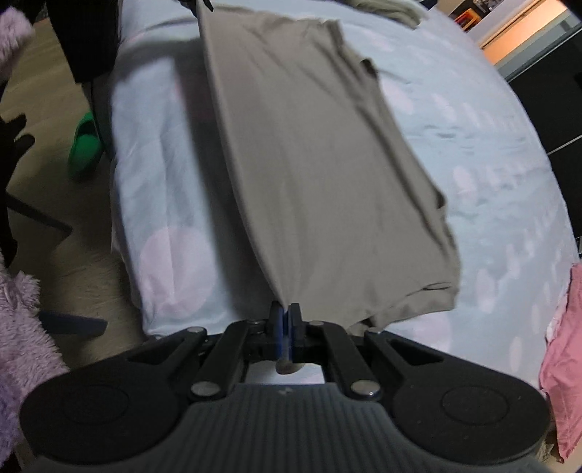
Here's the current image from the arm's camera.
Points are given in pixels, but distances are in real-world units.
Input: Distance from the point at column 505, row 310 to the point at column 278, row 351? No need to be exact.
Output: approx 454 millimetres
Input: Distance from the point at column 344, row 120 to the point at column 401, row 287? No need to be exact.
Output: approx 173 millimetres
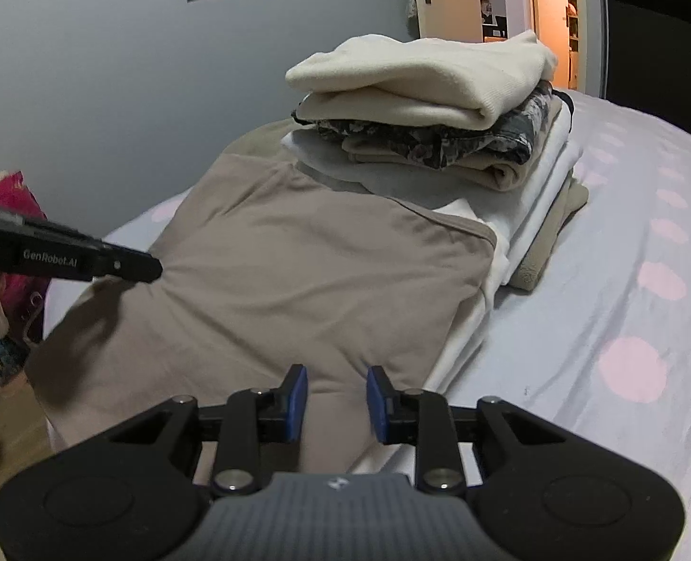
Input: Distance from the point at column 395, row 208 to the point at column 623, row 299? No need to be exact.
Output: approx 259 millimetres
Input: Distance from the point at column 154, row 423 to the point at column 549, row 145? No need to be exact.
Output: approx 400 millimetres
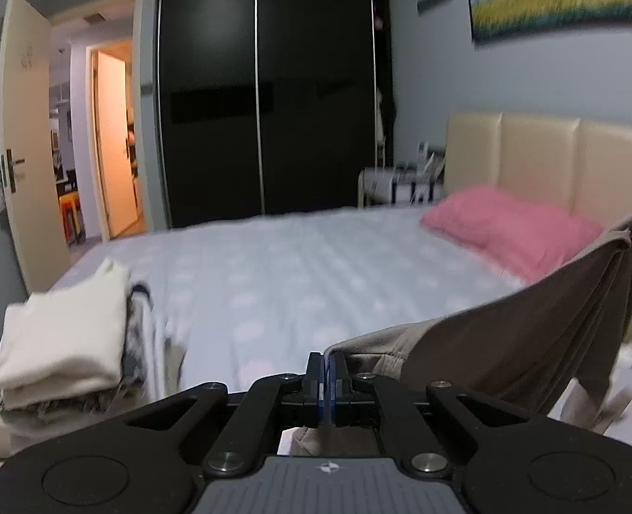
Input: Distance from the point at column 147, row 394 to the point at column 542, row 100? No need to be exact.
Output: approx 1755 millimetres
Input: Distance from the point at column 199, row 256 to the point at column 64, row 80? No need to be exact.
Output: approx 3747 millimetres
